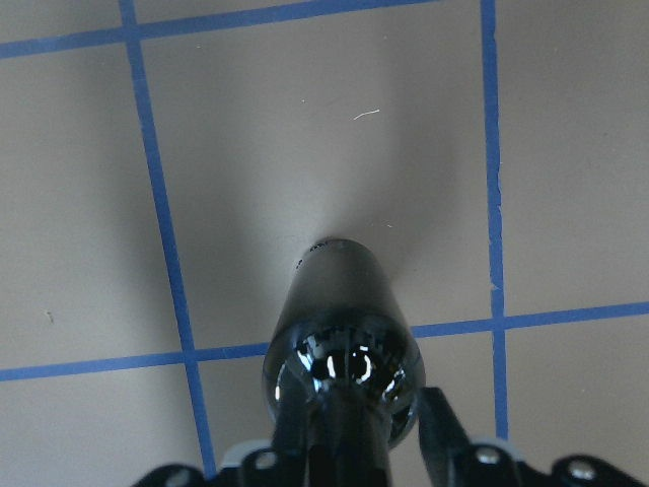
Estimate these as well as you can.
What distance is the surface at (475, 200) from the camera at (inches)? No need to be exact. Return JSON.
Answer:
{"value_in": 13}
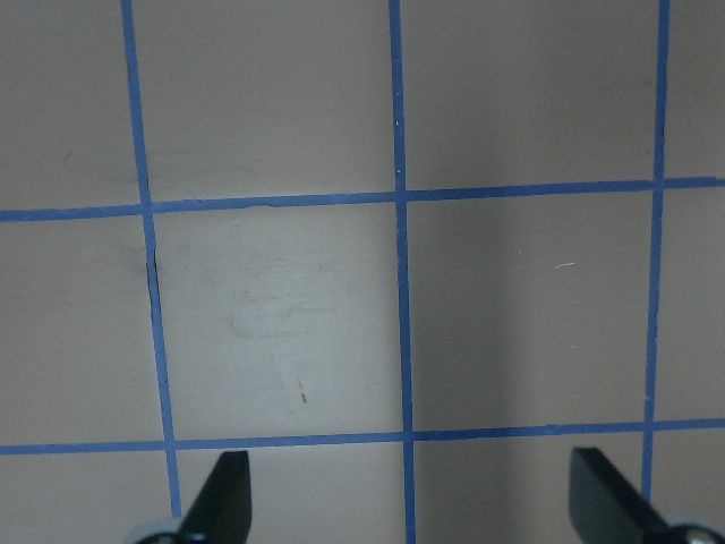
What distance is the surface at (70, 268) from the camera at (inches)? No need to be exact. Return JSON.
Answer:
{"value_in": 20}
